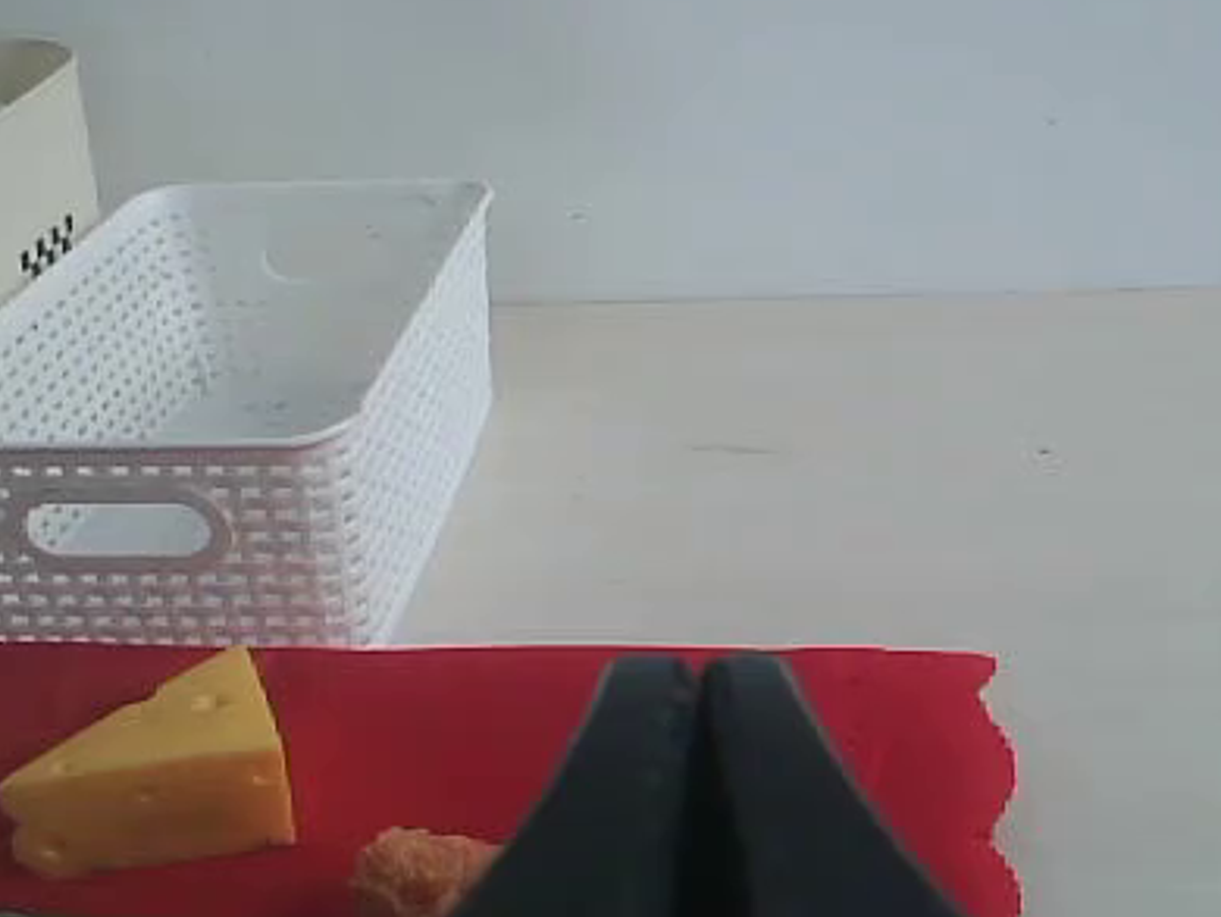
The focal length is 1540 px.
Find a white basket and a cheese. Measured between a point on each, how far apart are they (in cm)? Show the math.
White basket: pixel (111, 492), depth: about 43.9 cm
Cheese: pixel (180, 777), depth: about 39.0 cm
Gap in the image plane: about 7.6 cm
Depth gap = 43.9 - 39.0 = 4.9 cm
Distance = sqrt(gap in the image plane^2 + depth gap^2) = sqrt(7.6^2 + 4.9^2) = 9.0 cm
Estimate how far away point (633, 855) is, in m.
0.09
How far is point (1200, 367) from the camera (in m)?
0.62
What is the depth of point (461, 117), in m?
0.68
